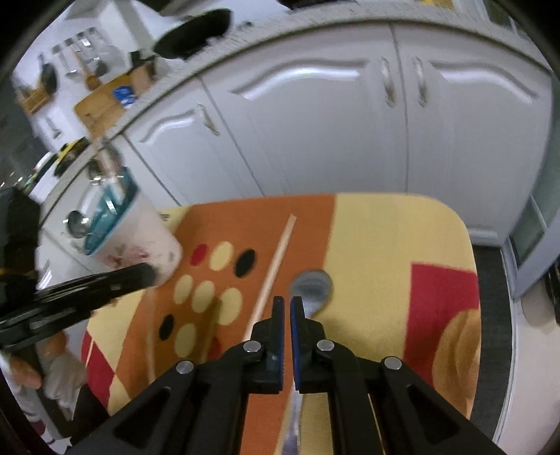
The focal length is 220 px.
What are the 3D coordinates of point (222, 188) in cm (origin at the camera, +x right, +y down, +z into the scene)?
(-20.9, -21.2, 72.8)

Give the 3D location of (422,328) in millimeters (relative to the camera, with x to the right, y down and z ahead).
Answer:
(113, 65, 138)

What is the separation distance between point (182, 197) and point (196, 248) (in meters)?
0.677

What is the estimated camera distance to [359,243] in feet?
0.674

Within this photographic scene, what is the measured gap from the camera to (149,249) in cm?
23.1

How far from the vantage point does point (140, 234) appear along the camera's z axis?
215 millimetres

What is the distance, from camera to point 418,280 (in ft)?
0.532

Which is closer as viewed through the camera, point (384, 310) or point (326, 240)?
point (384, 310)

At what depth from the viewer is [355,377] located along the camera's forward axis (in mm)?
62

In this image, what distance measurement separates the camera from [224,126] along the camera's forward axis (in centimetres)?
50.2

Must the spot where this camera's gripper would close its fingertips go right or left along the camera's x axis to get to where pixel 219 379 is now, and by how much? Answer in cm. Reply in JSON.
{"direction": "left", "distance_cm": 2.2}

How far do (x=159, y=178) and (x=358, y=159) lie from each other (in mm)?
763

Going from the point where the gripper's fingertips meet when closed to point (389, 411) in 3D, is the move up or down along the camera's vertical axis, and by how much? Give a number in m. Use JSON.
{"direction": "down", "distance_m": 0.018}

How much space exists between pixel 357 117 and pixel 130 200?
44.9cm

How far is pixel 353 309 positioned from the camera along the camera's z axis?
0.171 meters

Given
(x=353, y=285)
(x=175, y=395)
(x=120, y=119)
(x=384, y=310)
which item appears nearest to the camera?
(x=175, y=395)

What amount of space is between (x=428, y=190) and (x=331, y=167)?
0.278m

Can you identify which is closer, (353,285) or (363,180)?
(353,285)

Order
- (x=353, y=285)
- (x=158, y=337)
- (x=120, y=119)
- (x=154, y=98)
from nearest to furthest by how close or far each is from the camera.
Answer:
(x=353, y=285) → (x=158, y=337) → (x=154, y=98) → (x=120, y=119)

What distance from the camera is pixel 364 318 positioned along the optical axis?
162 millimetres

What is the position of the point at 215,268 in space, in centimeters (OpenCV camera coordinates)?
(-8.0, 2.5, 25.3)

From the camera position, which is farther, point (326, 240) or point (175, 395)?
point (326, 240)

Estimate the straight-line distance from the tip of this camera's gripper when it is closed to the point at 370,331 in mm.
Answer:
81

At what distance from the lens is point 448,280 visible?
150 millimetres

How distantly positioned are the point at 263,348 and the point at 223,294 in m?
0.156

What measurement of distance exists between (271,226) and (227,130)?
1.341 feet

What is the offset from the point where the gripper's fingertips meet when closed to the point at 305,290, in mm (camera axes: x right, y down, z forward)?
(21, 2, 63)
